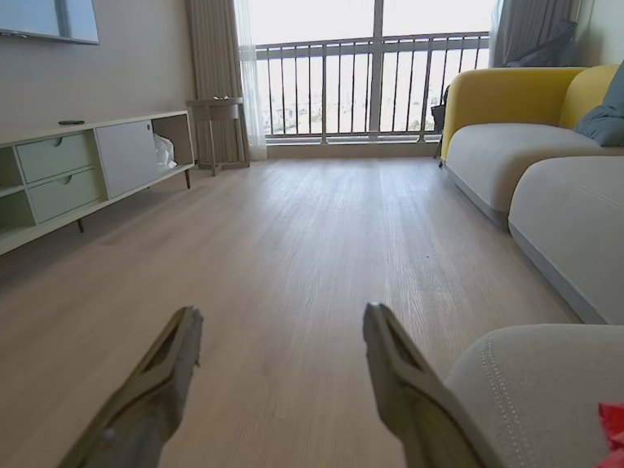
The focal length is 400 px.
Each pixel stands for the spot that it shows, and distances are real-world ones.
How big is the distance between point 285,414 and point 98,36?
2.329 meters

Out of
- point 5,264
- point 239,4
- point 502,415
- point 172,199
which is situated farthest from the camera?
point 239,4

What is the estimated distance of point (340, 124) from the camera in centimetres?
363.4

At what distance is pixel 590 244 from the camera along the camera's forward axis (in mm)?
1005

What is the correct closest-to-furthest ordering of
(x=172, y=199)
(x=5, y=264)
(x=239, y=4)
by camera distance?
(x=5, y=264)
(x=172, y=199)
(x=239, y=4)

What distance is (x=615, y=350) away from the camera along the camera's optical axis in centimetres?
41.0

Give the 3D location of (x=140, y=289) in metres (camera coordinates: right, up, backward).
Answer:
(-0.568, -0.184, -1.287)

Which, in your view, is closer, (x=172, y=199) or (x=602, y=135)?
(x=602, y=135)

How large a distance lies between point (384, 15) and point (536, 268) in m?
2.688

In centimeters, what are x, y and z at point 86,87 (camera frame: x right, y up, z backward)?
(-121.7, 78.9, -209.5)

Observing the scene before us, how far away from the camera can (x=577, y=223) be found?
107.2 centimetres

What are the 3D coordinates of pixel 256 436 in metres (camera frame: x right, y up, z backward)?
(-0.103, -0.376, -0.725)

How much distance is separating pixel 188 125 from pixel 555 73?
2.099 meters

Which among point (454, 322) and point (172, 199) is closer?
point (454, 322)

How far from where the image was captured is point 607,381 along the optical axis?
1.213ft

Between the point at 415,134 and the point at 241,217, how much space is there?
83.36 inches

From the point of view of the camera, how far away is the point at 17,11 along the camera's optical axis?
160.4cm

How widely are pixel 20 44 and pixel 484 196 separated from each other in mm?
2118

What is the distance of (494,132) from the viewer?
2003 millimetres

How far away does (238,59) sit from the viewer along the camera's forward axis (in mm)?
3190

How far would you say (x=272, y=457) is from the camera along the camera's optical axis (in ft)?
2.249

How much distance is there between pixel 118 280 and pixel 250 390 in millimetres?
765

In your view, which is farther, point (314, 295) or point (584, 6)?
point (584, 6)
